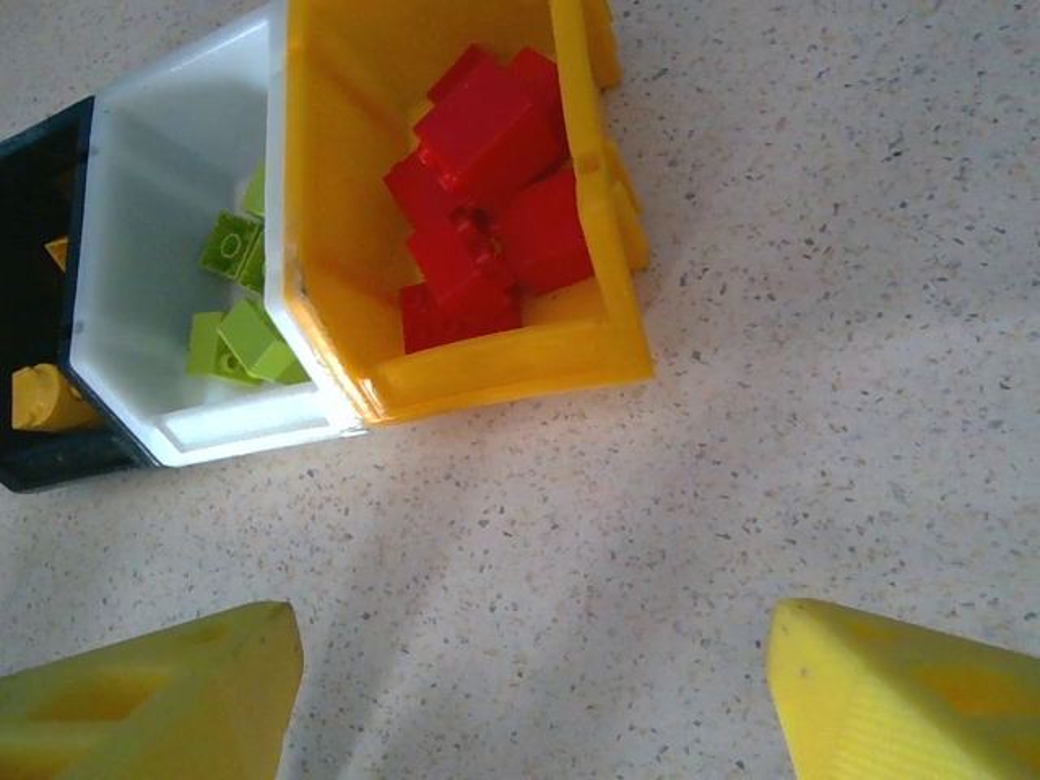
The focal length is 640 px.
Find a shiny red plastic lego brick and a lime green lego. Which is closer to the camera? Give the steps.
Shiny red plastic lego brick: pixel (540, 231), depth ≈ 24.4 cm
Lime green lego: pixel (233, 236), depth ≈ 32.8 cm
Depths: 24.4 < 32.8
Closer: shiny red plastic lego brick
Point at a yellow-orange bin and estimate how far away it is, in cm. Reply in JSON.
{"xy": [363, 57], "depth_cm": 28.2}
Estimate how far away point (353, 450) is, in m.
0.303
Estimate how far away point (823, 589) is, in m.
0.214
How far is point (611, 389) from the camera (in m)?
0.257
